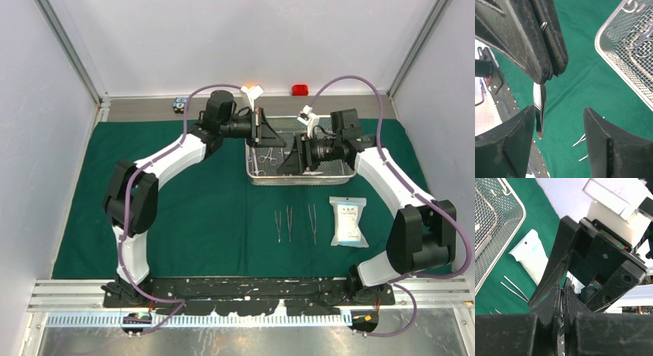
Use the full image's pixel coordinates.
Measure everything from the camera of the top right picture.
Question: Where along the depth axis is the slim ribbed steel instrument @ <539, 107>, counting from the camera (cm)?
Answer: 10.8 cm

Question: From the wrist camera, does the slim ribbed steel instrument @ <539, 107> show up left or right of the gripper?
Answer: left

